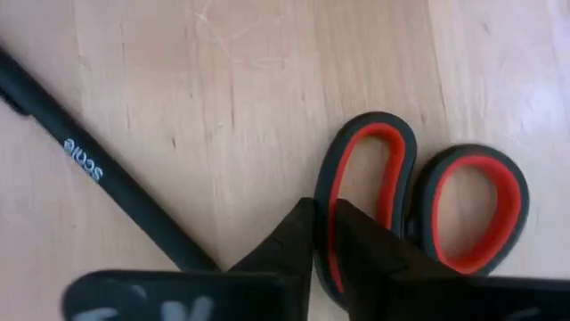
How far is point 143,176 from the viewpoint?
9.2 cm

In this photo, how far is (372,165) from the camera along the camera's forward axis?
93mm

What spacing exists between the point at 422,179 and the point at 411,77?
0.111 feet

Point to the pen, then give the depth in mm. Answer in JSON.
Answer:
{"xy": [98, 174], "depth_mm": 87}

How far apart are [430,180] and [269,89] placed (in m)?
0.058

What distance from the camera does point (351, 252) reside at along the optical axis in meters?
0.077

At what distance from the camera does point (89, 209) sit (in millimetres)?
91

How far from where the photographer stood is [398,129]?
89 mm

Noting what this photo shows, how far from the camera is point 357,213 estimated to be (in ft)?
0.294

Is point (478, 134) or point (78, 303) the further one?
point (478, 134)

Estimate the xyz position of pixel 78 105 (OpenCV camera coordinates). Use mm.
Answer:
(-67, -19, 92)

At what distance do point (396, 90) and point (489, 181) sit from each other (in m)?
0.043

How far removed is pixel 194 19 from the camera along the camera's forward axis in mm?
94

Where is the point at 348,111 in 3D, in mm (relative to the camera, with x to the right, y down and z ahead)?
(20, -17, 93)

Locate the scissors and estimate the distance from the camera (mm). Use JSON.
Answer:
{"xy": [419, 201], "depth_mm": 88}

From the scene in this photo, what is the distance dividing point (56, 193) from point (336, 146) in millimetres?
90

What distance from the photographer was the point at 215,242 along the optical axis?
91mm
